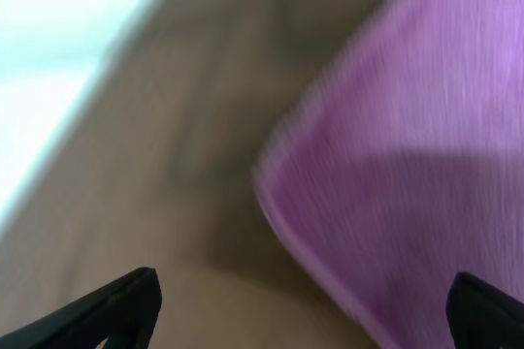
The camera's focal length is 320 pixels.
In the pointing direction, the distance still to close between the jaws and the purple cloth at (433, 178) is 3 centimetres.
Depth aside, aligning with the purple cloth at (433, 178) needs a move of 5 centimetres to the right and 2 centimetres up.
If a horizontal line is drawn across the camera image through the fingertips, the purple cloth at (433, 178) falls above it.
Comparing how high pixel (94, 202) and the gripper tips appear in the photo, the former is higher.
